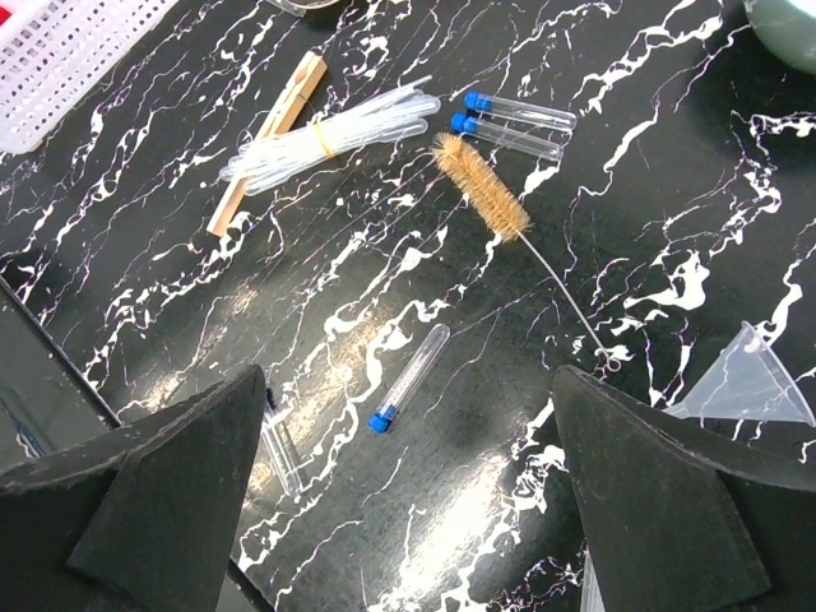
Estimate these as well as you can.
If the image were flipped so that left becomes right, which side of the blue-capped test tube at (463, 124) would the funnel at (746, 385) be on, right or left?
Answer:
Left.
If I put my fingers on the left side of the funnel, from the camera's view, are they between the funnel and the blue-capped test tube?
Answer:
Yes.
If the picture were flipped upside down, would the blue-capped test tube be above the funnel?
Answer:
No.
